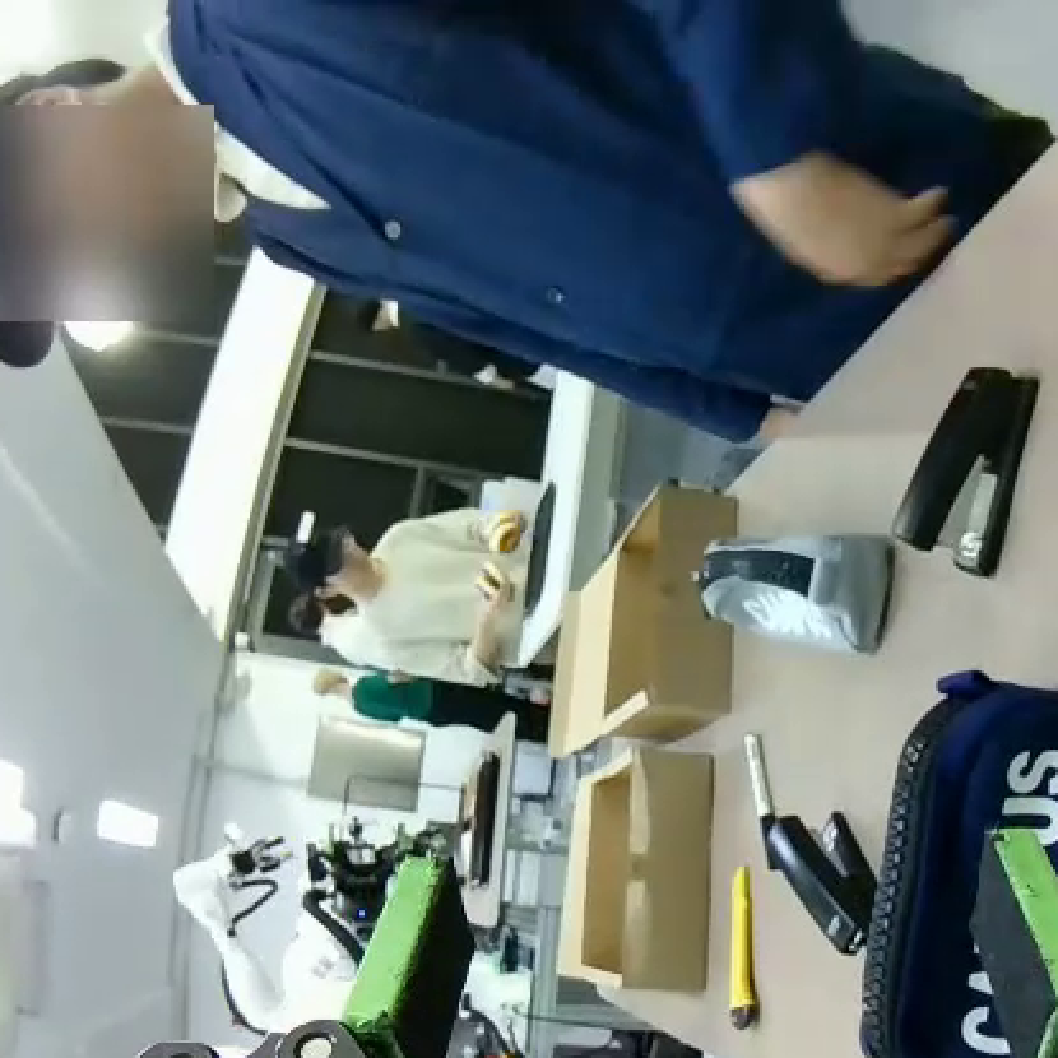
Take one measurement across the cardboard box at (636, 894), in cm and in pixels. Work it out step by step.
Real span ≈ 23.8 cm
Opposite edges: (631, 988), (644, 749)
Span in the image = √((644 − 631)² + (988 − 749)²) = 239 px
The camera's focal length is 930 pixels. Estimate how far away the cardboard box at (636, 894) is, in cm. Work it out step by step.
Depth = focal length × real span ÷ span in the image = 930 × 23.8 ÷ 239 = 92.6 cm
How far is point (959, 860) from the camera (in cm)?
40.6
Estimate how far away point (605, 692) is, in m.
1.09
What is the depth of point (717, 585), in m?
0.75
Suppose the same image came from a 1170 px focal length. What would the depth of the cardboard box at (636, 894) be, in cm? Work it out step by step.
Depth = focal length × real span ÷ span in the image = 1170 × 23.8 ÷ 239 = 116.5 cm
